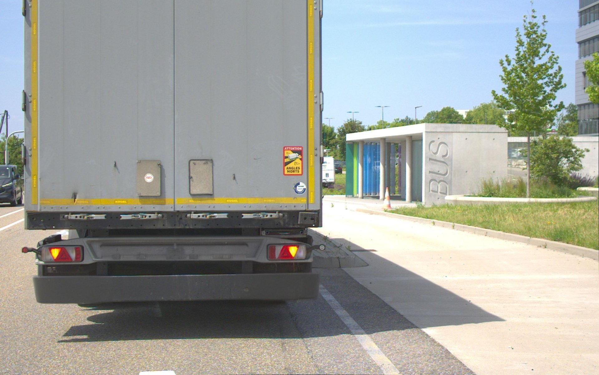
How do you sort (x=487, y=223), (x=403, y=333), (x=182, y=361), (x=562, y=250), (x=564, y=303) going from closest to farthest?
1. (x=182, y=361)
2. (x=403, y=333)
3. (x=564, y=303)
4. (x=562, y=250)
5. (x=487, y=223)

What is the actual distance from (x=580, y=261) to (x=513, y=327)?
739 centimetres

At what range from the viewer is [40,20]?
8.87 metres

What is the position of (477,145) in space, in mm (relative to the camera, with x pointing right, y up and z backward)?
(6829, 1423, -40461)

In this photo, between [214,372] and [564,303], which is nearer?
[214,372]

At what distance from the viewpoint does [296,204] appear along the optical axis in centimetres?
902

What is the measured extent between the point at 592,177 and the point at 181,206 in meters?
41.8

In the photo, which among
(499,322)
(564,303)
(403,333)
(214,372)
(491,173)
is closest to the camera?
(214,372)

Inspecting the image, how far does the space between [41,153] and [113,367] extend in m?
1.87

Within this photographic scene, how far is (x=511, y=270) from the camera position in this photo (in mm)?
15779

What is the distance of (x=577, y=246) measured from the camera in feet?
61.6

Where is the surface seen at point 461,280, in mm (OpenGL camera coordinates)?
(2225, -1309, -14514)

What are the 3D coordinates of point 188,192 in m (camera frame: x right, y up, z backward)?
(-0.94, -0.07, -9.17)

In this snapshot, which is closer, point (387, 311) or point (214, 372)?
point (214, 372)

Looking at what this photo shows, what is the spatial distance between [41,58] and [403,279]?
7.27 meters

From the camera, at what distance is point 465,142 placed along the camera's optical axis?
40364mm

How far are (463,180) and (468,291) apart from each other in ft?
90.3

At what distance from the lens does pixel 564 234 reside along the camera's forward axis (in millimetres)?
20143

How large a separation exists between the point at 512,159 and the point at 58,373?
3415cm

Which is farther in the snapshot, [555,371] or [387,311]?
[387,311]

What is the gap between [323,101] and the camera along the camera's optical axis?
9.01m

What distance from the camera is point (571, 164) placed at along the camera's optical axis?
51.9 metres

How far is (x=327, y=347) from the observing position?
902 centimetres
